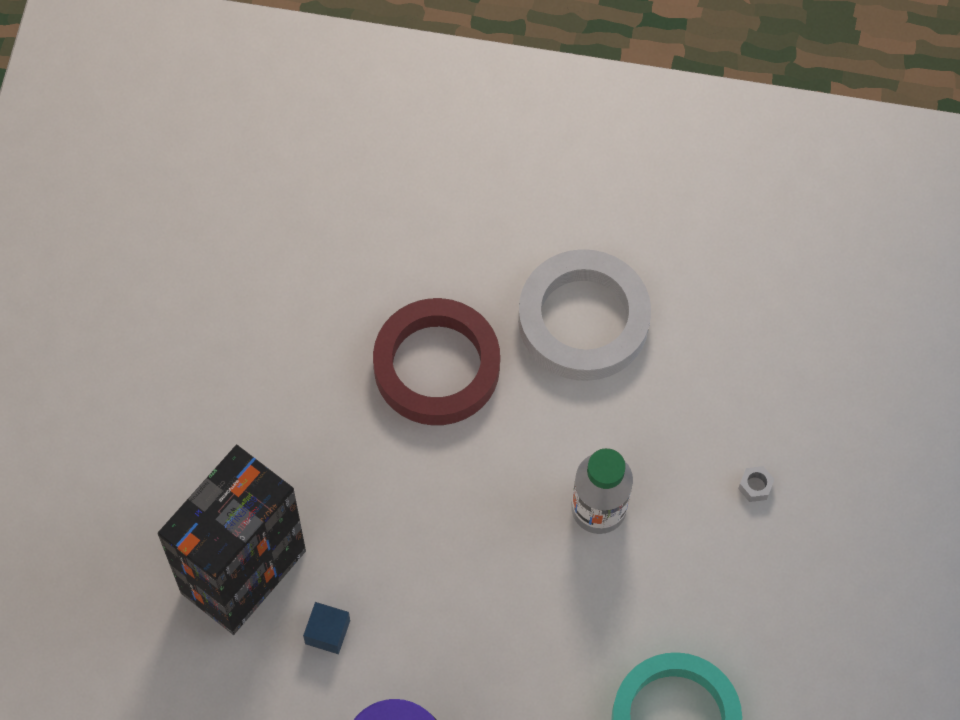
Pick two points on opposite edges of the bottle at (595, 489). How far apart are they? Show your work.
Real size ≈ 4.5 cm
Edges: (574, 485), (629, 496)
Apparent size = √((629 − 574)² + (496 − 485)²) = 56 px
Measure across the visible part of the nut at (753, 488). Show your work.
Real size ≈ 3.3 cm
Edges: (749, 501), (763, 466)
Apparent size = √((763 − 749)² + (501 − 466)²) = 38 px
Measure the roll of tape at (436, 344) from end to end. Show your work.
Real size ≈ 11.2 cm
Edges: (436, 298), (436, 424)
Apparent size = 424 − 298 = 126 px
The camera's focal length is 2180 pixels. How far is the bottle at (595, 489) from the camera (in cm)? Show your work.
Depth = focal length × real size / apparent size = 2180 × 4.5 / 56 = 175.2 cm
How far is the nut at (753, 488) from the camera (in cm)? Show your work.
Depth = focal length × real size / apparent size = 2180 × 3.3 / 38 = 189.3 cm
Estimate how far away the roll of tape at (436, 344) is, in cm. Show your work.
Depth = focal length × real size / apparent size = 2180 × 11.2 / 126 = 193.8 cm
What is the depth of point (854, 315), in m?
1.91
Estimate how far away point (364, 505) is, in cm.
183.4
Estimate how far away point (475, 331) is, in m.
1.87
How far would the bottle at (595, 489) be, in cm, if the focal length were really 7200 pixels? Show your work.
Depth = focal length × real size / apparent size = 7200 × 4.5 / 56 = 578.6 cm
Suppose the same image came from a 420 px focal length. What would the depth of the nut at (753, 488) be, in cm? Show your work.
Depth = focal length × real size / apparent size = 420 × 3.3 / 38 = 36.5 cm
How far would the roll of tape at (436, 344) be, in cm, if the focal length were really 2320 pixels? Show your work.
Depth = focal length × real size / apparent size = 2320 × 11.2 / 126 = 206.2 cm
